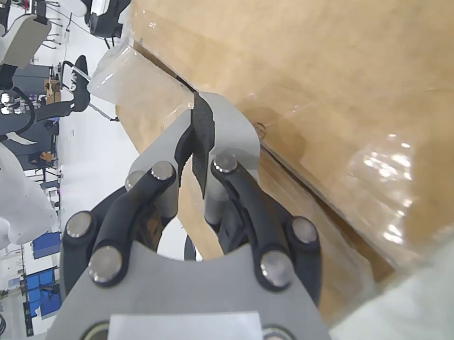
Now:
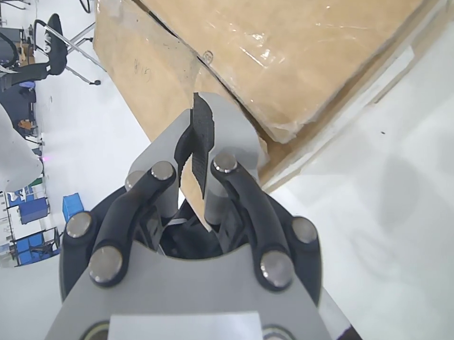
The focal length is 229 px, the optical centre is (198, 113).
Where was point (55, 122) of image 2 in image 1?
[75, 155]
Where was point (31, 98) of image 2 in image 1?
[54, 131]
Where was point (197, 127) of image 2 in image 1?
on the gripper
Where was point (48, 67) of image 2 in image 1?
[72, 105]
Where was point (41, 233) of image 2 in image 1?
[52, 270]
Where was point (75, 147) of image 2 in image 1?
[93, 182]
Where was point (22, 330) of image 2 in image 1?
out of view
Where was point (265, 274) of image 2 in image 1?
on the gripper
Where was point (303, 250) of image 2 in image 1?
on the gripper
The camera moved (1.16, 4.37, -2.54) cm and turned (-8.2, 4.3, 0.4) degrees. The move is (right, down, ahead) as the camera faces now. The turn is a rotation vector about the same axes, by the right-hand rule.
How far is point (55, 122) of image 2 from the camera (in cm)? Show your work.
In image 1: (75, 155)
Lens distortion: small
Corrected for the turn = (75, 155) rotated by (8.2, -4.3, -0.4) degrees = (54, 124)
Disparity in y = 124 − 122 = 2 px, too small to triangulate
Depth by eye ≈ 393.5 cm
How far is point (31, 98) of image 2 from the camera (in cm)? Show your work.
In image 1: (54, 131)
Lens distortion: small
Corrected for the turn = (54, 131) rotated by (8.2, -4.3, -0.4) degrees = (29, 99)
Disparity in x = 29 − 31 = -2 px, too small to triangulate
Depth by eye ≈ 502.3 cm
